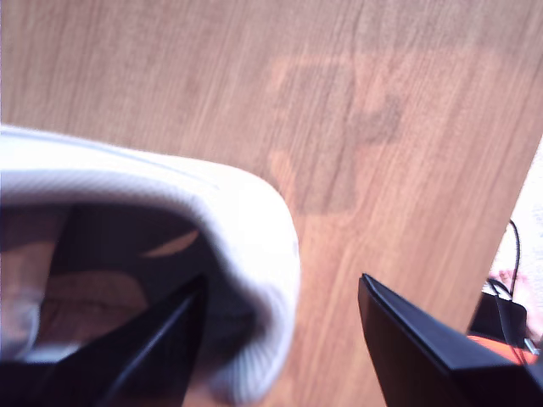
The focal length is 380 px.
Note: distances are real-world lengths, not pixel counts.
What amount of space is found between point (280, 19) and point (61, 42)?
0.338 ft

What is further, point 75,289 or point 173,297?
point 75,289

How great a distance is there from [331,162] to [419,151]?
0.046 meters

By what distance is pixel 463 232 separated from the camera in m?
0.206

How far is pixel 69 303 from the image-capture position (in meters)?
0.179

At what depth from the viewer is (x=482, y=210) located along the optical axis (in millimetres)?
206

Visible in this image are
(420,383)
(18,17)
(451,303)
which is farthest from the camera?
(451,303)

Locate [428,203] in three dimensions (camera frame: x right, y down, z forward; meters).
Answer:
(0.080, 0.000, 0.202)

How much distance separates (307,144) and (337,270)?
67 millimetres

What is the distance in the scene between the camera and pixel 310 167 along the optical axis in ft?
0.648

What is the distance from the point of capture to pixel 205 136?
0.191 metres

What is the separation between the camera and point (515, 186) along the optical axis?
8.15 inches

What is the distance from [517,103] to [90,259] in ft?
0.742

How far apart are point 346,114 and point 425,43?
0.053 meters

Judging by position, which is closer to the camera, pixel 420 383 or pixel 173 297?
pixel 420 383

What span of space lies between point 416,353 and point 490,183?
0.148m

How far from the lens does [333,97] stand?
195 millimetres

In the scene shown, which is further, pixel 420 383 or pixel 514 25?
pixel 514 25

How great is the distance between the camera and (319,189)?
0.195 m

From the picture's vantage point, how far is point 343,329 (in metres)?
0.206

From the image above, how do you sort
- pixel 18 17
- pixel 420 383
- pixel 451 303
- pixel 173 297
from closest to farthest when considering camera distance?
pixel 420 383 < pixel 173 297 < pixel 18 17 < pixel 451 303

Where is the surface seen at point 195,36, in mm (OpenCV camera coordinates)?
(-39, -80, 186)

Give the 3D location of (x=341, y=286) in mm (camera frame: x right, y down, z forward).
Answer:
(34, 43, 202)
